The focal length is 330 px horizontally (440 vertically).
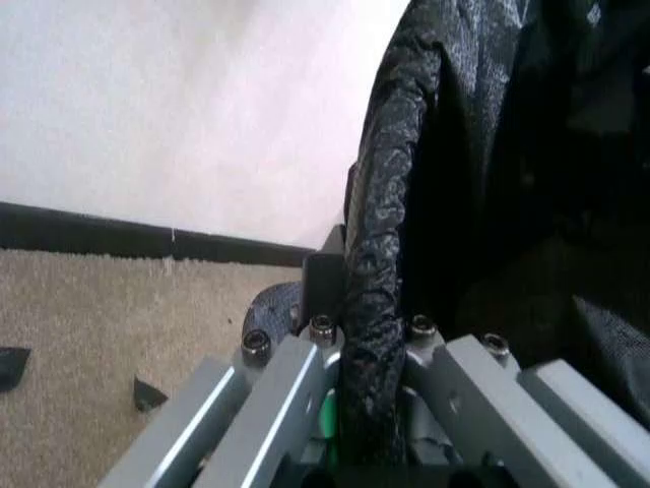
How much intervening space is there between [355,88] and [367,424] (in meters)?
0.523

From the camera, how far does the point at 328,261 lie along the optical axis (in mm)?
121

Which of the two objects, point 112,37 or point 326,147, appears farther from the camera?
point 326,147

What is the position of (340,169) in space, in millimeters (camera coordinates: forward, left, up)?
(682, -36, 120)

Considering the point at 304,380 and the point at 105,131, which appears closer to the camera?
the point at 304,380

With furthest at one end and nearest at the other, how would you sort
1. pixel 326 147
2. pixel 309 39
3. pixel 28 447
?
pixel 326 147 > pixel 309 39 > pixel 28 447

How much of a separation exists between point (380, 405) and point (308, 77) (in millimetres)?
459

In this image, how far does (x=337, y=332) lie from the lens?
100mm

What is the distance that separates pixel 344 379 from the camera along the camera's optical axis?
0.301ft

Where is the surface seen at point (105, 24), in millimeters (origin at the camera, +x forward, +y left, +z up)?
(316, 212, 161)

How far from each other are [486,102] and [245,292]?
60.4cm

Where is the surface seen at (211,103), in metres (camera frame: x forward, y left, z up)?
(0.438, 0.149, 0.143)

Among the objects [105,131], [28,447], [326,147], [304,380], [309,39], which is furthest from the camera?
[326,147]

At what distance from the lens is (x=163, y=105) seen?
1.317ft

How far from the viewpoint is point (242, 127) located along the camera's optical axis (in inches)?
19.28

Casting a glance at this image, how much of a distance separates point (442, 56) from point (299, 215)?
605 millimetres

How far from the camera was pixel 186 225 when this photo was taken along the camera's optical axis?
0.556 meters

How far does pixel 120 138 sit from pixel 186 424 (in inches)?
16.23

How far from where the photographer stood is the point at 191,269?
23.65 inches

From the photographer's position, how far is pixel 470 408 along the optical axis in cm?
7.4

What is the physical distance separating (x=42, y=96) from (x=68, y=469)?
0.931 ft

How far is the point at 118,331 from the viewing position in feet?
1.458

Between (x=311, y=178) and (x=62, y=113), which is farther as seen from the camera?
(x=311, y=178)
